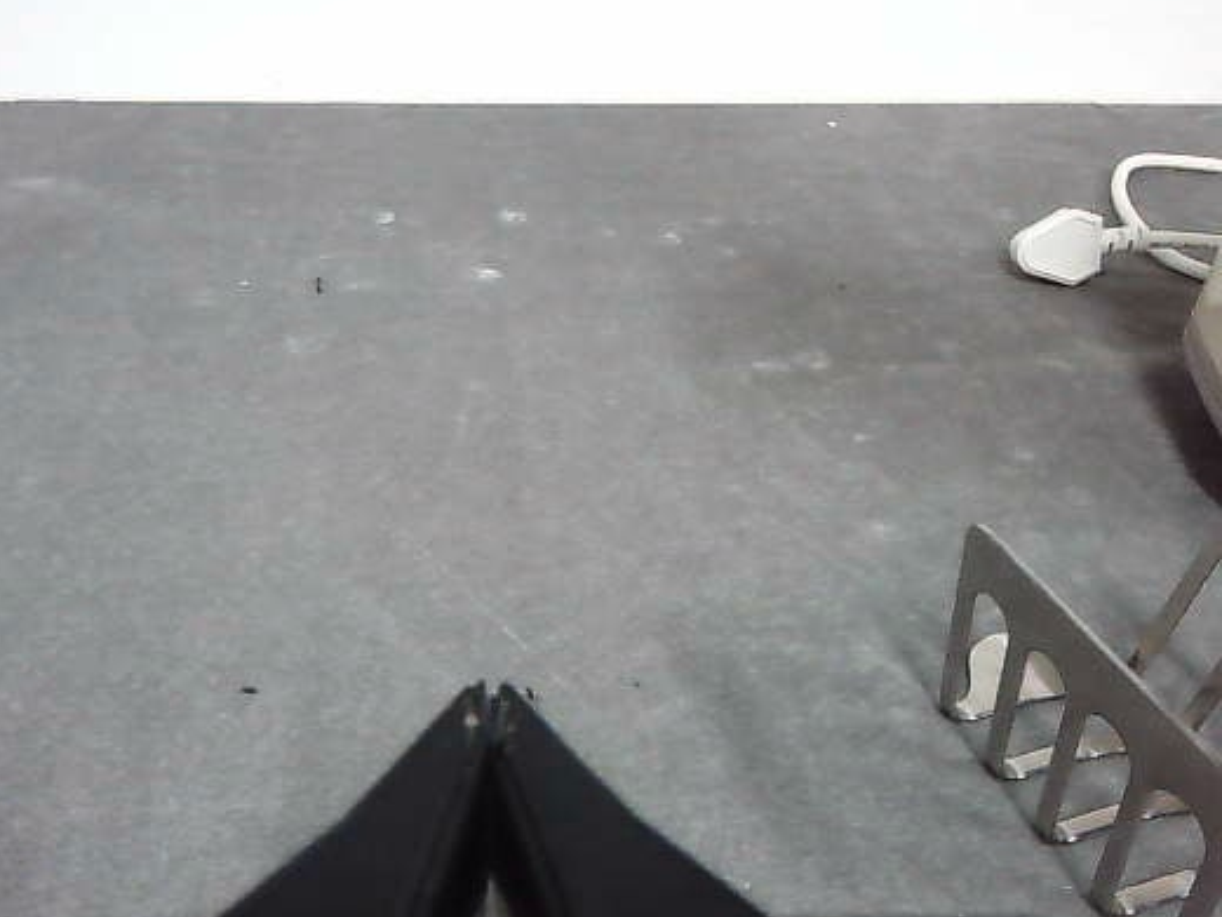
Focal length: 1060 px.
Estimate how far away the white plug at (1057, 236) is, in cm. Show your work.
Actual size ≈ 3.3 cm
Edge pixels: (1057, 210), (1057, 280)
Size in the image = 280 − 210 = 70 px
Distance = focal length × actual size ÷ size in the image = 1060 × 3.3 ÷ 70 = 50.0 cm
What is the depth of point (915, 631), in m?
0.298
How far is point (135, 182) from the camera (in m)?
0.566
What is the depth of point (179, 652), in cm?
28.4
